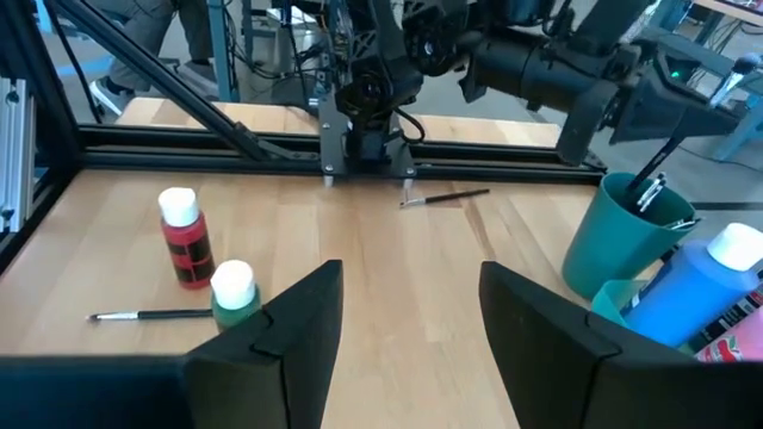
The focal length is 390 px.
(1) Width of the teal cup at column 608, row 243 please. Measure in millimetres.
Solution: Maybe 78 millimetres.
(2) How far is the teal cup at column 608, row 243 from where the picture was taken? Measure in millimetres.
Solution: Estimated at 367 millimetres.
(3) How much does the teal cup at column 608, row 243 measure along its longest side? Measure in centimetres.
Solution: About 13.4 centimetres.
